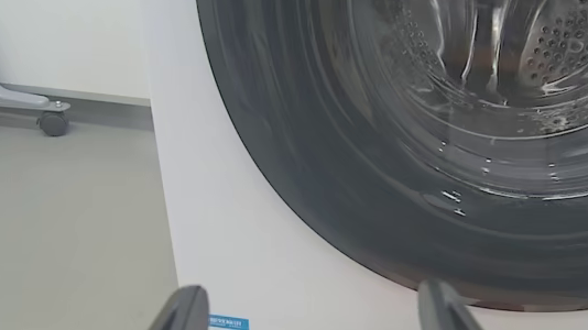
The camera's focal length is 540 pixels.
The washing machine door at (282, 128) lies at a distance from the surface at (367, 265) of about 13 cm.
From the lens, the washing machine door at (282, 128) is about 38 cm away.
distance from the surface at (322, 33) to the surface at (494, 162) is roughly 16 cm
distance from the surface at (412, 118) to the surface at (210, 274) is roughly 22 cm
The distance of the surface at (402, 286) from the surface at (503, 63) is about 19 cm.
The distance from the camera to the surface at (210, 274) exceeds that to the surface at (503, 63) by 8 cm.
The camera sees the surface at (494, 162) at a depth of 41 cm.
